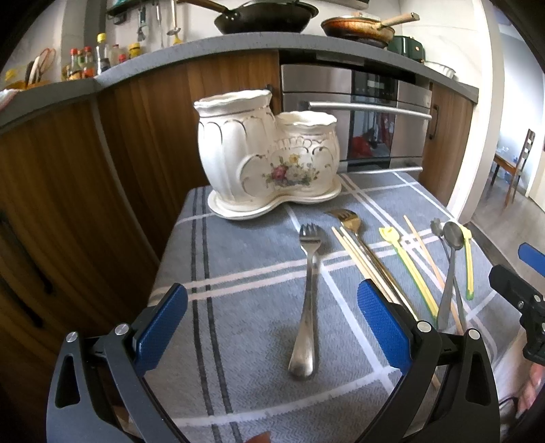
Please tell me whether the surface at [231, 146] or the surface at [312, 201] is farther from the camera. Answer in a sentence.
Answer:
Checking the surface at [231, 146] against the surface at [312, 201], the farther from the camera turns out to be the surface at [312, 201].
Please tell me whether the surface at [321, 311] or the surface at [188, 209] is farther from the camera. Answer in a sentence.
Answer:
Checking the surface at [321, 311] against the surface at [188, 209], the farther from the camera turns out to be the surface at [188, 209].
Please tell me whether the surface at [197, 246] or the surface at [182, 100] is farther from the camera. Answer in a sentence.
Answer:
Checking the surface at [197, 246] against the surface at [182, 100], the farther from the camera turns out to be the surface at [182, 100].
What's the z-distance of the surface at [391, 133] from the camera? Answer in a sentence.
Answer:
The distance between the lens and the surface at [391, 133] is 22.6 in.
What is the direct line distance between the surface at [197, 246] and the surface at [391, 133]? Answer in a sentence.
Answer:
The straight-line distance between the surface at [197, 246] and the surface at [391, 133] is 26.7 in.
